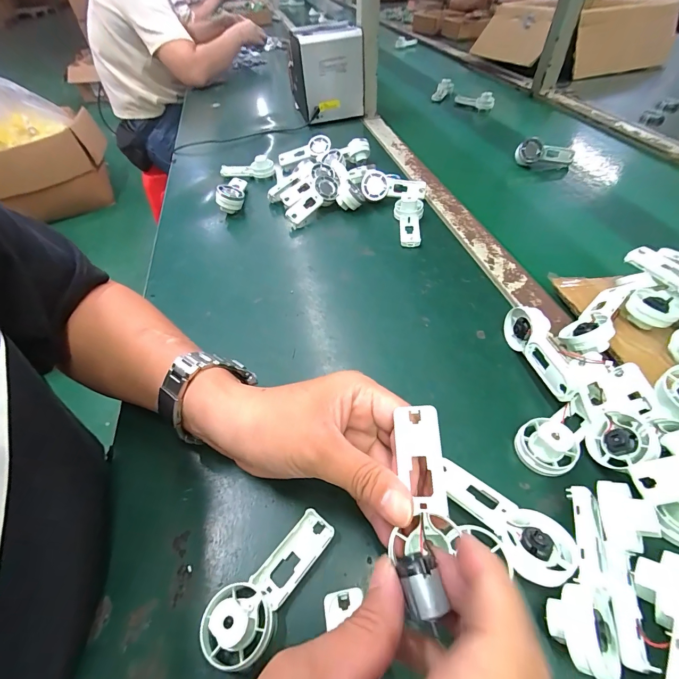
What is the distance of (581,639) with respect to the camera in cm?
17.9

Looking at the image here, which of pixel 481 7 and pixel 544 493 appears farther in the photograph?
pixel 481 7

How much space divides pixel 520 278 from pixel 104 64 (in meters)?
1.336

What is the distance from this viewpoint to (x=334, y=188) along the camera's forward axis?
1.661ft

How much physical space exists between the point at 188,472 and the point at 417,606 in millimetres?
205

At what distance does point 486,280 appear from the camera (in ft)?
1.289

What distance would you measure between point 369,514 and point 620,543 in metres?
0.148

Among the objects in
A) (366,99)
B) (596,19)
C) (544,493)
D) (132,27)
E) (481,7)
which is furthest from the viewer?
(481,7)

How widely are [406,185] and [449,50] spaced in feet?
3.504

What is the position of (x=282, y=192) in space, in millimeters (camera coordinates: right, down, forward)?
(-87, -223, 525)

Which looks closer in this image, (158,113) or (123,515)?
(123,515)

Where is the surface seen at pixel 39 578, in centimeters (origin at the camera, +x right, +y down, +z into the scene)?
(-17.7, 14.1, 20.5)

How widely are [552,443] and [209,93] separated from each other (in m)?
1.224

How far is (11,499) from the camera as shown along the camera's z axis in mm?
193

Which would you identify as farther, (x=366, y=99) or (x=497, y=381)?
(x=366, y=99)

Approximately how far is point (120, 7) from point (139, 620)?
4.492ft

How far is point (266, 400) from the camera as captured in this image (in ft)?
0.702

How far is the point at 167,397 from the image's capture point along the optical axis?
9.47 inches

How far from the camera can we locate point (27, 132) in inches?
68.94

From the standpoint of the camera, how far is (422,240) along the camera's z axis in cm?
44.1

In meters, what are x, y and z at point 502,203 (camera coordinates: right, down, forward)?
(0.309, -0.258, 0.656)

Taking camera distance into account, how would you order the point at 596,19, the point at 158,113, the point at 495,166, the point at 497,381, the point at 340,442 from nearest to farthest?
the point at 340,442 → the point at 497,381 → the point at 495,166 → the point at 596,19 → the point at 158,113

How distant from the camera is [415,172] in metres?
0.586
